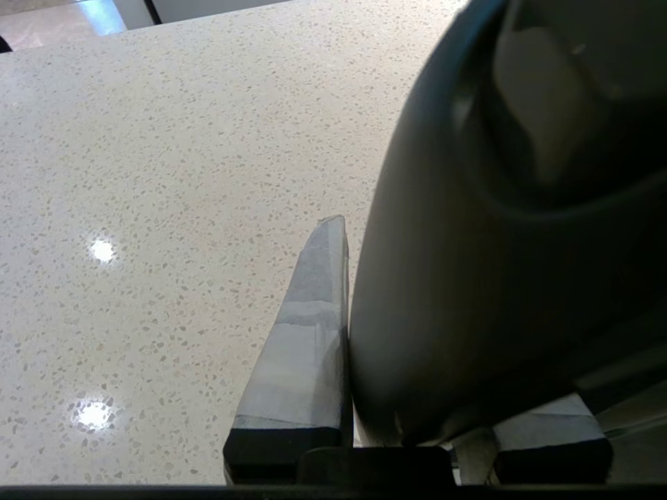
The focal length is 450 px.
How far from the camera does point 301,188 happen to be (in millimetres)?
349

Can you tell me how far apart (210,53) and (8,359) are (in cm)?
32.4

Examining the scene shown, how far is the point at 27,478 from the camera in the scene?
25.2 centimetres

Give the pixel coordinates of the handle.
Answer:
(455, 278)

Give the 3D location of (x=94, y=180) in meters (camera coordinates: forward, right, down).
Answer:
(0.373, -0.193, -0.057)

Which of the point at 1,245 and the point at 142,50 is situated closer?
the point at 1,245

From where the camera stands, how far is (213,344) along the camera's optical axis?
285 mm

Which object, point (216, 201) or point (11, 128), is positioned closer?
point (216, 201)

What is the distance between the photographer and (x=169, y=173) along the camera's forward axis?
14.51 inches

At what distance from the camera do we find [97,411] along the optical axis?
0.883ft

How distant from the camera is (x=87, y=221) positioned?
0.349 m

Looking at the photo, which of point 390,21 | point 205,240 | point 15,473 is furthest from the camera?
point 390,21

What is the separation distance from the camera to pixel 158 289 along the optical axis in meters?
0.311

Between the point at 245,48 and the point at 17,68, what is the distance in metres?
0.239

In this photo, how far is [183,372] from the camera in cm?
27.7

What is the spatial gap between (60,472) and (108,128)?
28.2 centimetres

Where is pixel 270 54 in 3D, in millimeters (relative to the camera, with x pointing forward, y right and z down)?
(445, -60, -191)

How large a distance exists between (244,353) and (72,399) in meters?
0.106
